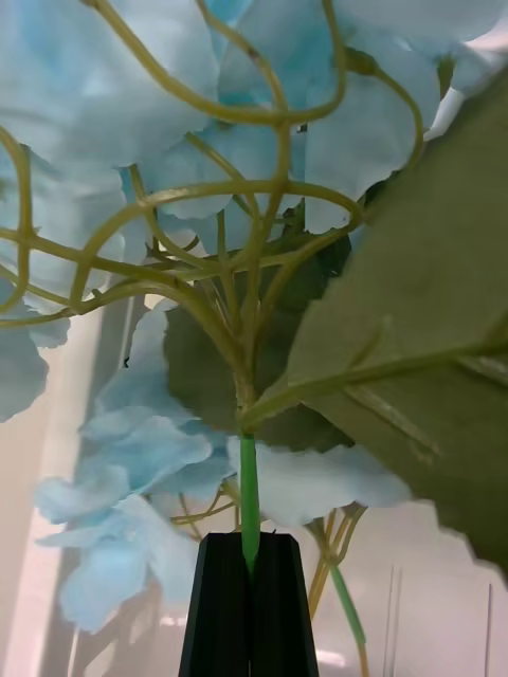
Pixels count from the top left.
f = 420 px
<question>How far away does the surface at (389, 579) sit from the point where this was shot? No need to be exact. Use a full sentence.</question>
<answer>The camera's distance to the surface at (389, 579) comes out to 9 inches.</answer>
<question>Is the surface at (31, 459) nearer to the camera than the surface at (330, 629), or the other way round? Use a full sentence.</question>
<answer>Between the surface at (330, 629) and the surface at (31, 459), the one closer to the camera is the surface at (330, 629).</answer>
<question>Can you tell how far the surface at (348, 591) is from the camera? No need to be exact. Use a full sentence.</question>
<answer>Seen from the camera, the surface at (348, 591) lies at a depth of 9 inches.</answer>
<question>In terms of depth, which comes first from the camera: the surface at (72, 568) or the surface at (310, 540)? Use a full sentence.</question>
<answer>Of the two, the surface at (72, 568) and the surface at (310, 540), the one nearest the camera is the surface at (72, 568).</answer>
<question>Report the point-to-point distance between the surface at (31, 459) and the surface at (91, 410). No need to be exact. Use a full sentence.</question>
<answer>The vector from the surface at (31, 459) to the surface at (91, 410) has a length of 6 inches.</answer>
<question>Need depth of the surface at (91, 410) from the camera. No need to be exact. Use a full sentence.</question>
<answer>As far as I can tell, the surface at (91, 410) is 7 inches from the camera.</answer>
